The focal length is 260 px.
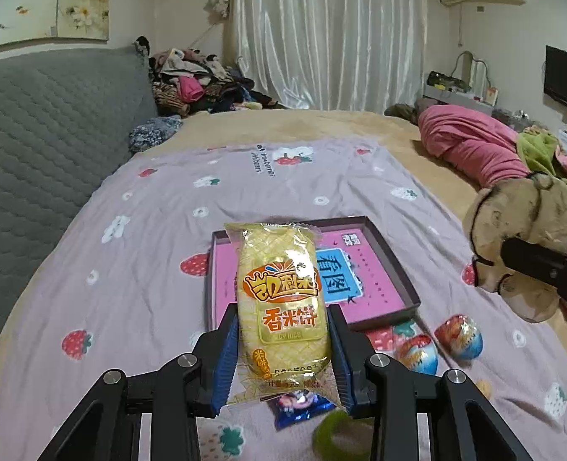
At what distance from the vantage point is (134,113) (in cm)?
108.0

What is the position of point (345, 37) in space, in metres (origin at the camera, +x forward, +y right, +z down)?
(2.048, 0.619, -1.980)

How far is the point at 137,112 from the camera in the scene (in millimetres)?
1113

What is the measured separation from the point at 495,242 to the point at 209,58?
2.52 meters

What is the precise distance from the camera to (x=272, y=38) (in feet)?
6.39

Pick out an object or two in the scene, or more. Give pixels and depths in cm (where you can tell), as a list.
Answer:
- yellow snack packet (280, 304): 10.7 cm
- green ring (342, 438)
- bed (122, 292): 37.5 cm
- pink-lined box (374, 274): 41.8 cm
- blue wrapper (299, 407): 23.3 cm

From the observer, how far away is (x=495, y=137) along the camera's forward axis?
0.66 metres

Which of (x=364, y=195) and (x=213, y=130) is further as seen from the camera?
(x=213, y=130)

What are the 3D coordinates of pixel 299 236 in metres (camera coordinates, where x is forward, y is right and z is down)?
(0.131, 0.008, 0.003)

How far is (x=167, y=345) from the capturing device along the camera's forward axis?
309mm

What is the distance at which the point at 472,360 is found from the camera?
10.35 inches

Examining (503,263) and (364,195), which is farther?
(364,195)

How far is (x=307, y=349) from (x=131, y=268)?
439 millimetres

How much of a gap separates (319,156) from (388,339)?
24.91 inches

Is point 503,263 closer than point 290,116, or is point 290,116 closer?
point 503,263

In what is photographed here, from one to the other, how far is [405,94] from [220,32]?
216.2cm

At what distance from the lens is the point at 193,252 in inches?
18.26

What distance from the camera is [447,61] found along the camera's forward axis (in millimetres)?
2276
